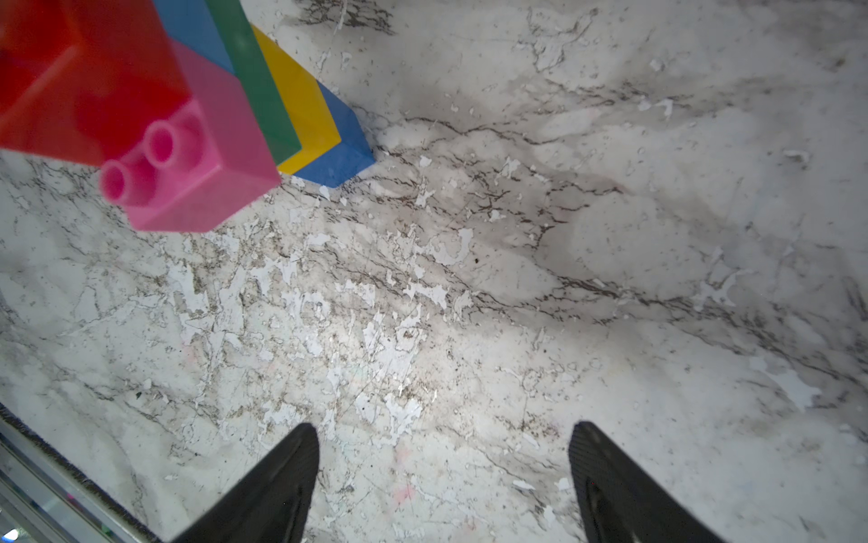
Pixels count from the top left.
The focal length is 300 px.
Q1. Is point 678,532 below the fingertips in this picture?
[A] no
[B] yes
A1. [B] yes

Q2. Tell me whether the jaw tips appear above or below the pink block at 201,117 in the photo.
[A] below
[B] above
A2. [A] below

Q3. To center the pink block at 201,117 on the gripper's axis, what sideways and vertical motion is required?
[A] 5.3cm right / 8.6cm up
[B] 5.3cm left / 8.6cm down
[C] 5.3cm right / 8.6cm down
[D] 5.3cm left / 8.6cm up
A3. [D] 5.3cm left / 8.6cm up

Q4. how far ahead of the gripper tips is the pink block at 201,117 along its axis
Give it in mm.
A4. 11mm

